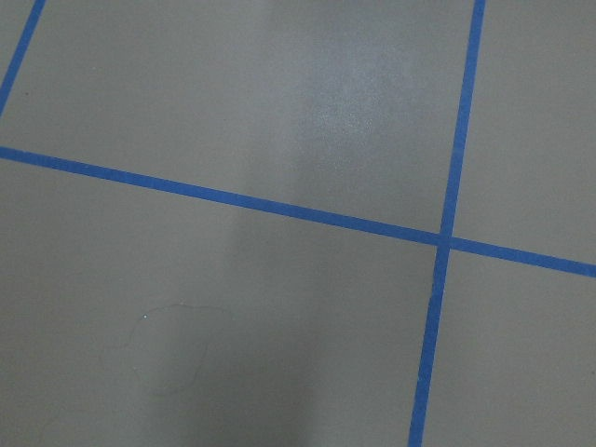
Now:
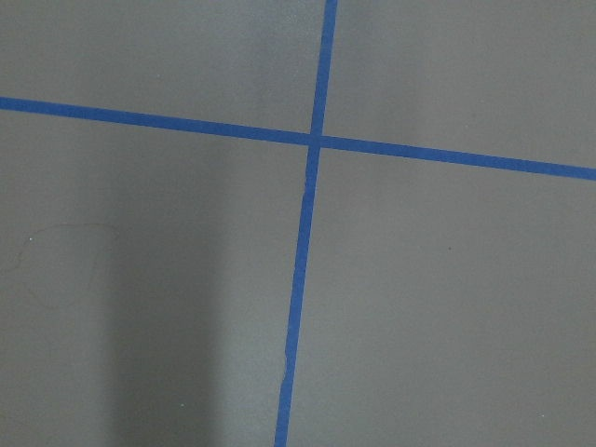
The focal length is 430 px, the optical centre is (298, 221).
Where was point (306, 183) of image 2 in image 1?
[434, 285]
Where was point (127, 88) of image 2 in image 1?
[261, 176]
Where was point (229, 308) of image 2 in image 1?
[343, 416]
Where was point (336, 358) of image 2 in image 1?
out of view
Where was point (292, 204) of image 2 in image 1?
[418, 305]
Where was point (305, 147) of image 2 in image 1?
[434, 247]
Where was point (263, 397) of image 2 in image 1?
out of view
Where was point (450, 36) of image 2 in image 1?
[583, 150]
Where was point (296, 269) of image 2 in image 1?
[420, 379]
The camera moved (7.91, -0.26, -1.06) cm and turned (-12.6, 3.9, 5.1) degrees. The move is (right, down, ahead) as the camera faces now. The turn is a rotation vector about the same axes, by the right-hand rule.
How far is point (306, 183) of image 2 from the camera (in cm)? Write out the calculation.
Match in image 1: (434, 285)
Lens distortion: small
Corrected for the turn = (434, 285) rotated by (12.6, -3.9, -5.1) degrees = (403, 179)
Disparity in x = 403 - 306 = 97 px
Pixels from centre = 403 - 298 = 105 px
Depth = (focal length * move right - pixels from centre * move ahead) / disparity = (430 * 7.91 - 105 * (-1.06)) / 97 = (3401.3 - (-111.3)) / 97 = 3512.6 / 97 = 36.2 cm
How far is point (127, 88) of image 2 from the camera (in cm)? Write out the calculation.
Match in image 1: (261, 176)
Lens distortion: small
Corrected for the turn = (261, 176) rotated by (12.6, -3.9, -5.1) degrees = (220, 81)
Disparity in x = 220 - 127 = 93 px
Pixels from centre = 220 - 298 = -78 px
Depth = (focal length * move right - pixels from centre * move ahead) / disparity = (430 * 7.91 - (-78) * (-1.06)) / 93 = (3401.3 - 82.68) / 93 = 3318.62 / 93 = 35.7 cm
